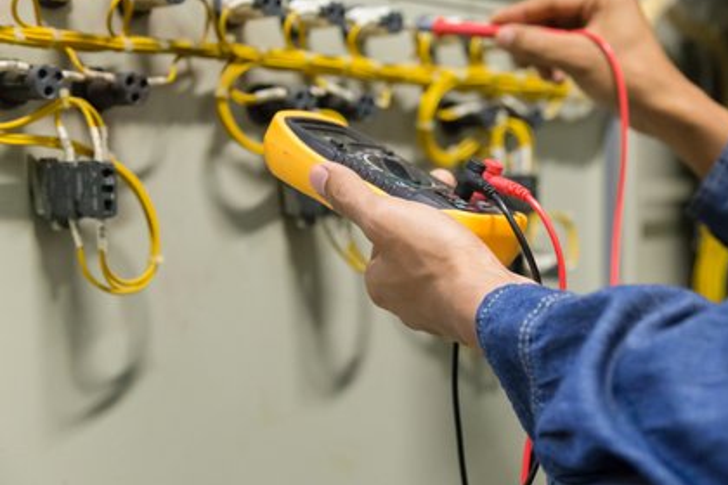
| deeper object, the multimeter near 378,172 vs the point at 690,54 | point at 690,54 |
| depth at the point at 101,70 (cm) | 118.2 |
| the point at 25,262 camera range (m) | 1.161 |
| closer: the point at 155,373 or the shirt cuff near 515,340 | shirt cuff near 515,340 |
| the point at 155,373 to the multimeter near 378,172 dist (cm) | 23.7 |
